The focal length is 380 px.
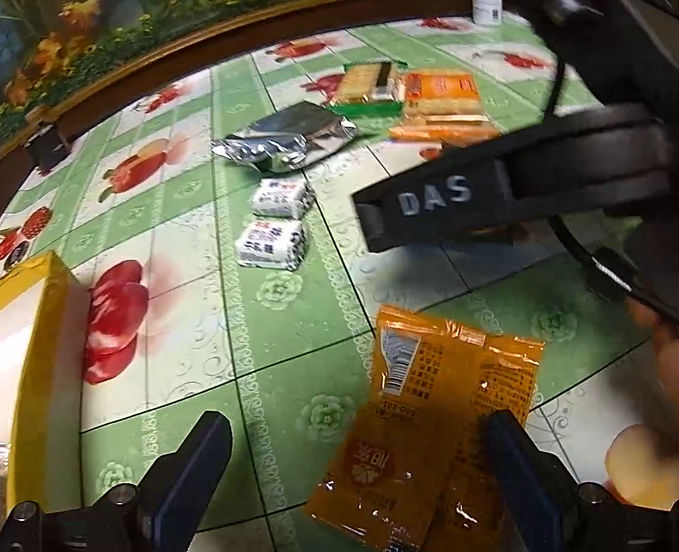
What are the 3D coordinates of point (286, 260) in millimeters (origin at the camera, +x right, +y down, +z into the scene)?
(-25, -7, 180)

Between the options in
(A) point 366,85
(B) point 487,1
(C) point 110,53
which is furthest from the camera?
(C) point 110,53

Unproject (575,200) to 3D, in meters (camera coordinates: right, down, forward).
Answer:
(0.045, -0.016, 0.063)

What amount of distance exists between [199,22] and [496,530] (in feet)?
4.25

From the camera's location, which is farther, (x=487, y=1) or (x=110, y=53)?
(x=110, y=53)

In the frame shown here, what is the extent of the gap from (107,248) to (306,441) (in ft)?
0.66

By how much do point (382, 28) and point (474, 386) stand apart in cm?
53.7

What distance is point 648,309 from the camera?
0.09m

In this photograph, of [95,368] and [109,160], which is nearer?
[95,368]

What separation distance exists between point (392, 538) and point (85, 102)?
1.28m

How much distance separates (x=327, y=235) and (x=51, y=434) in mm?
166

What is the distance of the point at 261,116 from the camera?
319 mm

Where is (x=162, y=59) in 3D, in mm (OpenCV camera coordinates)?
(-525, -650, 914)

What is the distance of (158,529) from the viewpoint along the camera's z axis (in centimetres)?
6.1

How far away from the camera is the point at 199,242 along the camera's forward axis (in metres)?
0.21

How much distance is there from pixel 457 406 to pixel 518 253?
0.09 metres

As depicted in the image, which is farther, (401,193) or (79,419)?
(79,419)

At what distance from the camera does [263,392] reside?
0.477ft

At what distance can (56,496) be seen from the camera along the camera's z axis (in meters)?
0.10

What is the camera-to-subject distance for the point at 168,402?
0.489 feet

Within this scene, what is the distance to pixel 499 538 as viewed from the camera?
0.283 feet

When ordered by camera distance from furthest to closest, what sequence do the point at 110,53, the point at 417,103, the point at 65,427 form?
the point at 110,53
the point at 417,103
the point at 65,427

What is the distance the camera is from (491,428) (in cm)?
10.1
